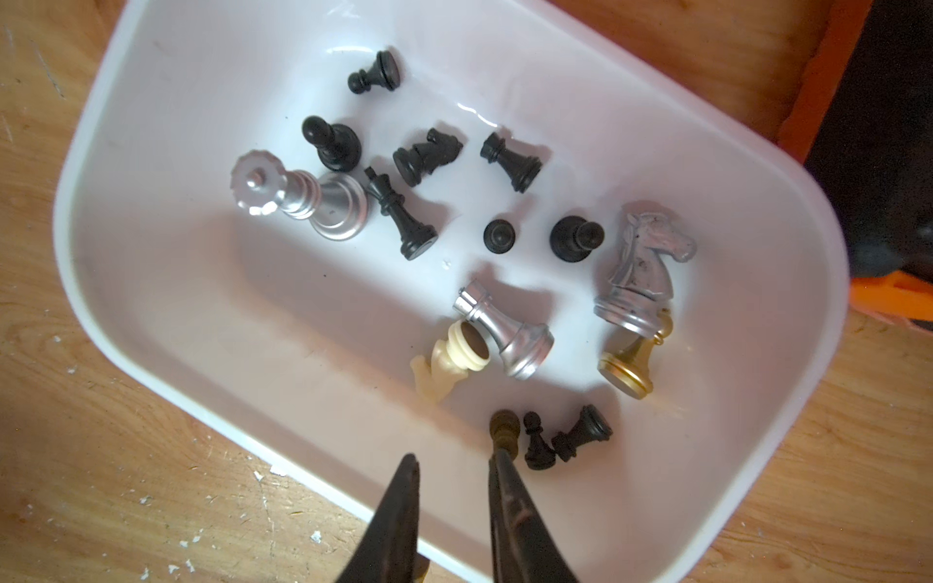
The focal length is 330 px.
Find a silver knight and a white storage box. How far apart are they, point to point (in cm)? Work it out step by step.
Silver knight: at (643, 267), depth ≈ 14.5 cm
White storage box: at (241, 322), depth ≈ 16.2 cm
Offset in the image plane ≈ 19.1 cm
Depth offset = 16.2 − 14.5 = 1.7 cm
Straight-line distance = √(offset in the image plane² + depth offset²) = √(19.1² + 1.7²) = 19.2 cm
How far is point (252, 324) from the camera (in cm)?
16.6
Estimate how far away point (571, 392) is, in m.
0.17
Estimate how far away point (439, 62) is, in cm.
15.6
